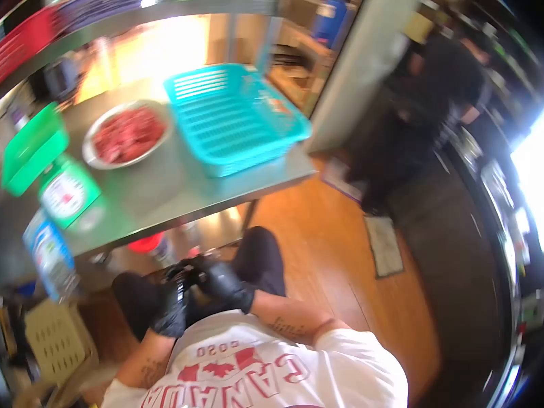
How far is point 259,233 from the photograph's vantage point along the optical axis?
0.69 metres

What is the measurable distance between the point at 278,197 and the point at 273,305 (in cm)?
103.5

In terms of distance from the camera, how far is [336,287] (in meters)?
1.19

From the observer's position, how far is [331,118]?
51.28 inches

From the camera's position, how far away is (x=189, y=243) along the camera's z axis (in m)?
1.08

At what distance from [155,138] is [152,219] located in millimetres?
188

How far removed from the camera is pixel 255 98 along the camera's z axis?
512mm

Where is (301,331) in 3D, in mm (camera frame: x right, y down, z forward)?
(65, 259, 369)

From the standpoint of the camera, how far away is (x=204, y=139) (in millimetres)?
476

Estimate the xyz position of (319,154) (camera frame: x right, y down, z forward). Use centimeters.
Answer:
(37.4, -38.7, 158.2)

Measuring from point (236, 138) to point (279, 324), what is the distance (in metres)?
0.44

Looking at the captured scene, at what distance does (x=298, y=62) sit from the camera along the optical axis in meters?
2.01

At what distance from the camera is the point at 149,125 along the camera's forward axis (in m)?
0.39

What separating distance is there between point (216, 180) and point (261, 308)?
0.30 meters

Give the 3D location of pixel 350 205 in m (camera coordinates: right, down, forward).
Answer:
(0.610, 0.007, 1.542)

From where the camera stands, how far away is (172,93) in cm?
48.0
